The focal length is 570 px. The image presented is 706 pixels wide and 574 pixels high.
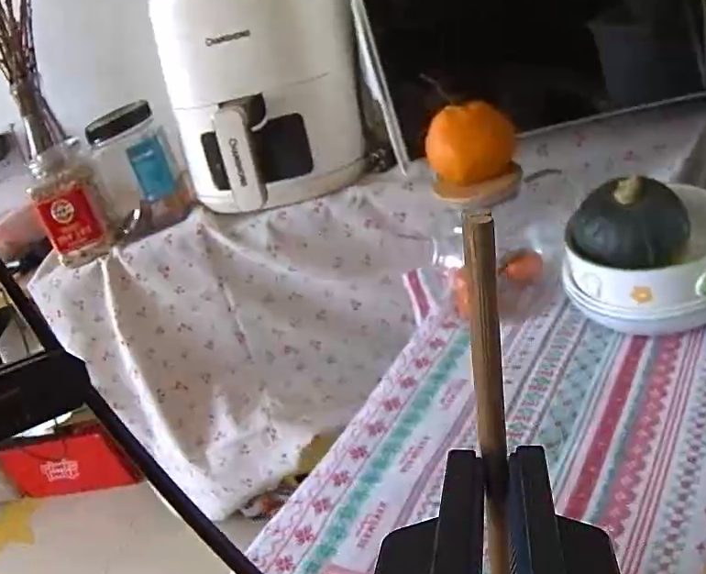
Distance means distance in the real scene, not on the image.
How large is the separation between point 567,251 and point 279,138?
375 mm

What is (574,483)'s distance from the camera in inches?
17.40

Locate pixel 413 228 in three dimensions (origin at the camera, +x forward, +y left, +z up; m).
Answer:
(0.806, -0.072, 0.069)

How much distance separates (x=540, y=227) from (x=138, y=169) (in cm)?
50.6

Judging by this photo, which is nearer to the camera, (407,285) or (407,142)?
(407,142)

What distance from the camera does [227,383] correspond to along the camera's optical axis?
896mm

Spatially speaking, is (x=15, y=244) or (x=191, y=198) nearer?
(x=191, y=198)

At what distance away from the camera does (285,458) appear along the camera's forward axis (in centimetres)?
83.9

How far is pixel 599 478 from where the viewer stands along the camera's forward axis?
0.438 meters

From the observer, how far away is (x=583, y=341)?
0.567 metres

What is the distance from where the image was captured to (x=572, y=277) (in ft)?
1.916

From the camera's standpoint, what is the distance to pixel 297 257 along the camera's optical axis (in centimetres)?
83.4

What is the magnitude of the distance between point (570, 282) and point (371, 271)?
0.307 m

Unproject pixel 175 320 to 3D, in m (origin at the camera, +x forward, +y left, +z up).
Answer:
(0.873, 0.235, -0.043)

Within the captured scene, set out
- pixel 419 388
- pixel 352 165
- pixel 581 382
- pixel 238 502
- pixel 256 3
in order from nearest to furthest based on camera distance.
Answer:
1. pixel 581 382
2. pixel 419 388
3. pixel 256 3
4. pixel 352 165
5. pixel 238 502

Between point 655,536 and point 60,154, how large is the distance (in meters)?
0.821

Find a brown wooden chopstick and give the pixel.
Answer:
(488, 346)

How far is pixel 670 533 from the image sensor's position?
1.230 feet
